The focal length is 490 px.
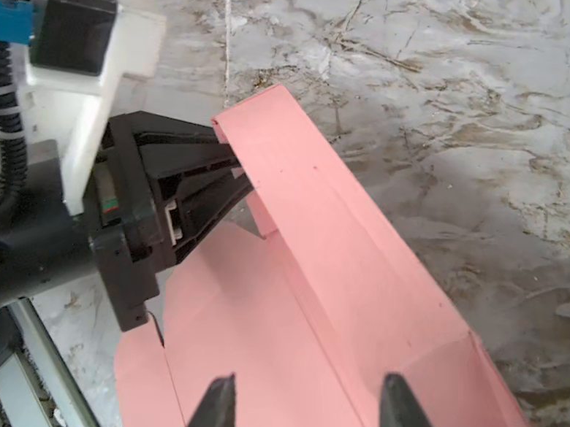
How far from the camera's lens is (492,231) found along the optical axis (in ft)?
1.07

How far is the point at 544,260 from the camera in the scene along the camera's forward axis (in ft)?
1.02

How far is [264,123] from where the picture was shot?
0.770 feet

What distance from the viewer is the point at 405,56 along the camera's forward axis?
0.40m

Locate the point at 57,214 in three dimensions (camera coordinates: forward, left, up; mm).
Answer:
(226, 100, 1)

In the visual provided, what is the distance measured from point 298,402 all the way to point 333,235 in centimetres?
14.7

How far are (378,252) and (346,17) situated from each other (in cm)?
30.5

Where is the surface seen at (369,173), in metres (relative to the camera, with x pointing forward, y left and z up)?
(0.365, -0.063, 0.030)

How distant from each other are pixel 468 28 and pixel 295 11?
161mm

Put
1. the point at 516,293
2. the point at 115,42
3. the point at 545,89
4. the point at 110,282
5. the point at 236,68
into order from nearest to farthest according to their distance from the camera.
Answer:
1. the point at 115,42
2. the point at 110,282
3. the point at 516,293
4. the point at 545,89
5. the point at 236,68

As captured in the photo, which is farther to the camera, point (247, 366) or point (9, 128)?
point (247, 366)

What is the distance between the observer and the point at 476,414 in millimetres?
167

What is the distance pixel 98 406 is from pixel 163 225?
0.17m

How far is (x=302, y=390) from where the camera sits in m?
0.31

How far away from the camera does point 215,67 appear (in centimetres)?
44.8

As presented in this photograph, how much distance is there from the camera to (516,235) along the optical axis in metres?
0.32

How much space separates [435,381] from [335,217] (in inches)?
2.50

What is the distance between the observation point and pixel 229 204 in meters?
0.28

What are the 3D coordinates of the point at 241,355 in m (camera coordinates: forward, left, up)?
(0.326, 0.026, -0.079)

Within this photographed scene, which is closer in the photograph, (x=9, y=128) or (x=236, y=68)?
(x=9, y=128)

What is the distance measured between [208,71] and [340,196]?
0.29 meters

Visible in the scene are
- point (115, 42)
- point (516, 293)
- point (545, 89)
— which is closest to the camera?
point (115, 42)
